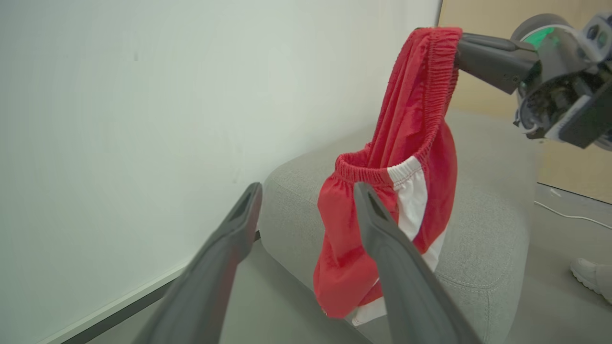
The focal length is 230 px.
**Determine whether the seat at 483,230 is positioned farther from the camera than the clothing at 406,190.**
Yes.

